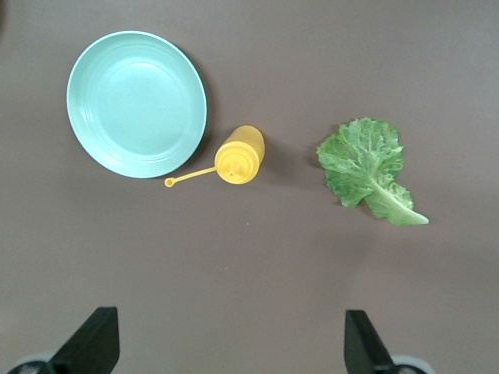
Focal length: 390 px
Q1. Relative to the camera, what is the 3D location of the yellow squeeze bottle? Give three values in inches along the axes x right, y down, z forward.
A1. (-0.8, -1.0, 16.0)

Q2. where is the green lettuce leaf relative to the camera? answer as x, y, z in inches, using x right, y down, z forward.
A2. (5.4, -0.9, 20.6)

